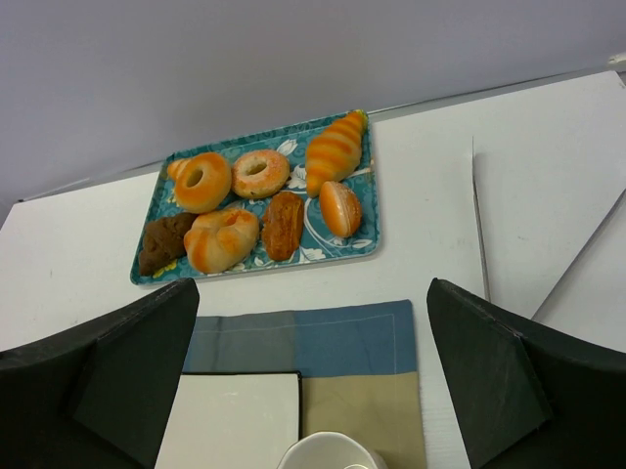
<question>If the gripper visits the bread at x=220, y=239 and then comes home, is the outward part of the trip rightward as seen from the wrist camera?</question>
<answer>no</answer>
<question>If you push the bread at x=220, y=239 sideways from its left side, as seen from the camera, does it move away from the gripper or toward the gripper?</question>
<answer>toward the gripper</answer>
